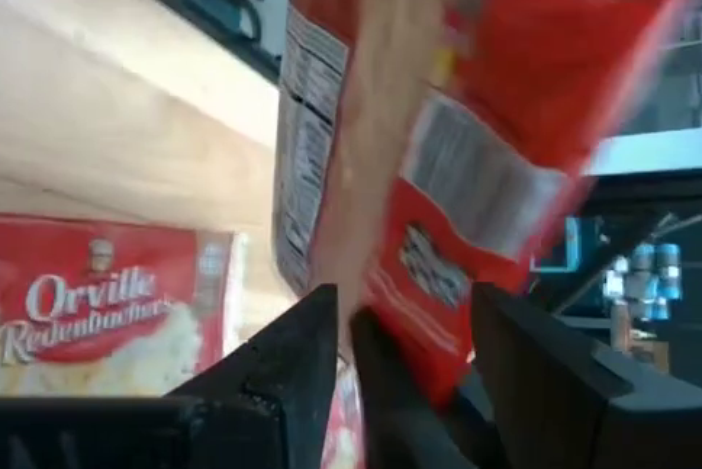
To be in line with the popcorn bag at x=469, y=63, the fingertips should slide 1.6 cm right.
Aligning the fingers with the popcorn bag at x=469, y=63, as seen in the wrist camera, takes a vertical move of 5.2 cm up.
The remaining forward travel before the fingers are even with the popcorn bag at x=469, y=63 is 1.9 cm.
